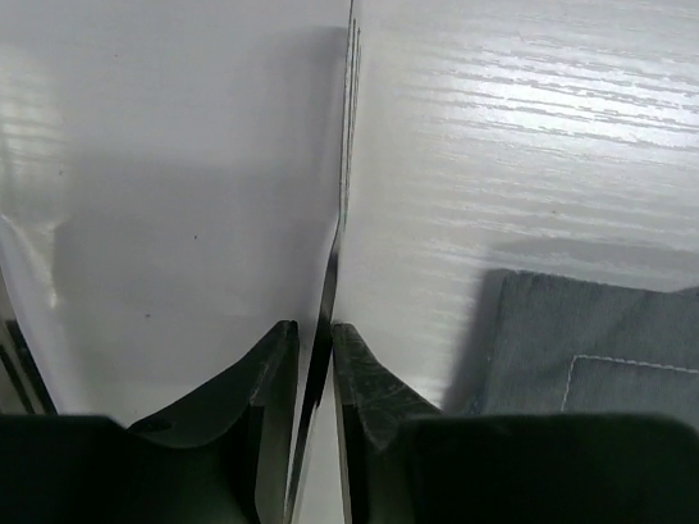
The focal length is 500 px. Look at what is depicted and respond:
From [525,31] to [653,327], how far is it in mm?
87

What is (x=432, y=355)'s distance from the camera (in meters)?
0.151

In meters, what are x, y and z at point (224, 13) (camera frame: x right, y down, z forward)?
(-0.034, -0.068, 0.138)

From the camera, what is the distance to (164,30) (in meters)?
0.138

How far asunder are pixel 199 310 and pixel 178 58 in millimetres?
73

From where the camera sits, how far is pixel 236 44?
13.9 cm

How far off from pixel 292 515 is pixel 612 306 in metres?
0.115

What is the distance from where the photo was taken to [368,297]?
149mm

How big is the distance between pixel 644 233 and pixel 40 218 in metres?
0.178

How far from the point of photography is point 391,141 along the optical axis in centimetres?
14.3

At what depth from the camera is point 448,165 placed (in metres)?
0.144

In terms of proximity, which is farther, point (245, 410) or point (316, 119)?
point (316, 119)

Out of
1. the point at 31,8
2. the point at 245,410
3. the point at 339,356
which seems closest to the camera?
the point at 245,410

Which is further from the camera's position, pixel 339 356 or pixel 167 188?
pixel 167 188

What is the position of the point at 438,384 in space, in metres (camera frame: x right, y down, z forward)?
(0.027, 0.037, 0.152)

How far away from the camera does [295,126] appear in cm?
14.2

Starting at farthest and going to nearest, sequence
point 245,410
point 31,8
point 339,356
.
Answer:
point 31,8
point 339,356
point 245,410

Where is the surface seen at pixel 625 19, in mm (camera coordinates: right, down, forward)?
(74, -65, 137)

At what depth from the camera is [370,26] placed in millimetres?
138

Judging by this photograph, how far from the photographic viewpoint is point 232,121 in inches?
5.59

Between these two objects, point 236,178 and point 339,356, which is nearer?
point 339,356
